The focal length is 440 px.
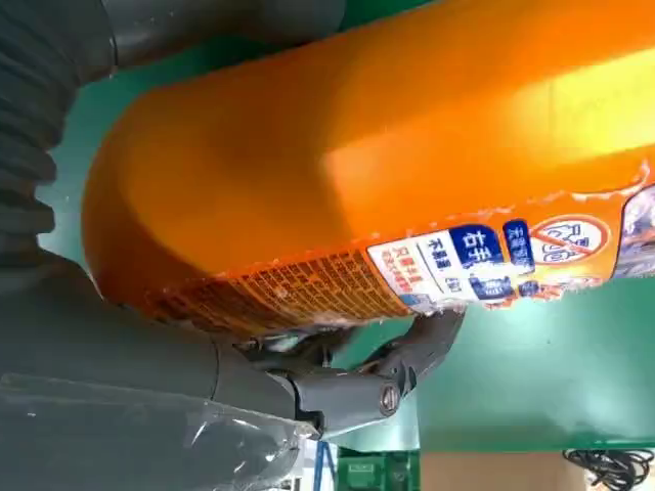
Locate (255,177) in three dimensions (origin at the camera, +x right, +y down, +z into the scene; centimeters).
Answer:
(-1.5, -1.4, 9.3)

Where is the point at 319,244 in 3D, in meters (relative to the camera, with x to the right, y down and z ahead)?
(-0.001, 0.000, 0.092)

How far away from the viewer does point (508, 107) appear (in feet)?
0.241

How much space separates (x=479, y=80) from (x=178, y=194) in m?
0.065

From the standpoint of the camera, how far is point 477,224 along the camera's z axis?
8.4 cm

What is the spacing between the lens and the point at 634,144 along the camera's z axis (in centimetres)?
7.1

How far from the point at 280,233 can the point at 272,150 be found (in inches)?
0.67

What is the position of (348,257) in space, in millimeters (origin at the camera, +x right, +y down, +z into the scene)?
(5, 2, 93)

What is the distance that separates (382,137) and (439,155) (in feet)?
0.036

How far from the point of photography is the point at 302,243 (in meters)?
0.093

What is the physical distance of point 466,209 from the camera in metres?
0.082

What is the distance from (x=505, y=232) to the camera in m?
0.085

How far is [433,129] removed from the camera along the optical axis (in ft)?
0.256

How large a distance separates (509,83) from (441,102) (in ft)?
0.038

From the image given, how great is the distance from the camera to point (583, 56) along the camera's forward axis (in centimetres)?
6.9

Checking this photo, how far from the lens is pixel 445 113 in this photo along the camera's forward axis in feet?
0.252

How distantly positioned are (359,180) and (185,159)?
3.9 centimetres
